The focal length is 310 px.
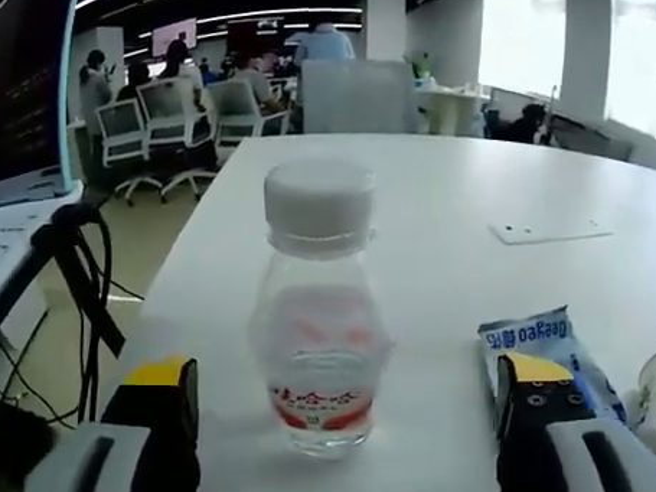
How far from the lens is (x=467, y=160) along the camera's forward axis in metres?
0.666

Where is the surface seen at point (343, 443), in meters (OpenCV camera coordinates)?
(0.008, 0.106, 0.139)

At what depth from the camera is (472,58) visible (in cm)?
353.1

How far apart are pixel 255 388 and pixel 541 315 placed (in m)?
0.252

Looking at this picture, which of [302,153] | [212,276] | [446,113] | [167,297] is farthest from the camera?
[446,113]

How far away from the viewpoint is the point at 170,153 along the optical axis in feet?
7.017

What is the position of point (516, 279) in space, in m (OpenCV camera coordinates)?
(0.219, 0.041, 0.305)

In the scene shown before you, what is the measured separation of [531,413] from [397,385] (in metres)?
0.156

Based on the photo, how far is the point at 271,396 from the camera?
0.116m

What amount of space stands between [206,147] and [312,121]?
1.610 metres

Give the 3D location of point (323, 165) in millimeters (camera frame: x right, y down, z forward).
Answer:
(-1, -24, 90)

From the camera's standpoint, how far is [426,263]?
33.6 cm

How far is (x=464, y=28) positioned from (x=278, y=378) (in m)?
5.267

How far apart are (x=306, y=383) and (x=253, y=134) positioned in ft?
7.590

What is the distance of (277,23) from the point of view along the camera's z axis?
8.187 feet

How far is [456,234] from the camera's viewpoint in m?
0.387

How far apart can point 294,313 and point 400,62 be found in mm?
1194

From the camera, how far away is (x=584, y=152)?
1.746 meters

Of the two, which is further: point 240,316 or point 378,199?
point 378,199

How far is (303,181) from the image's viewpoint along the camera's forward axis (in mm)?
82

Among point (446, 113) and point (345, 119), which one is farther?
point (446, 113)

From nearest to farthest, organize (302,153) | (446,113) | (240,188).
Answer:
(240,188) → (302,153) → (446,113)

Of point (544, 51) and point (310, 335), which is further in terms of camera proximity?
point (544, 51)
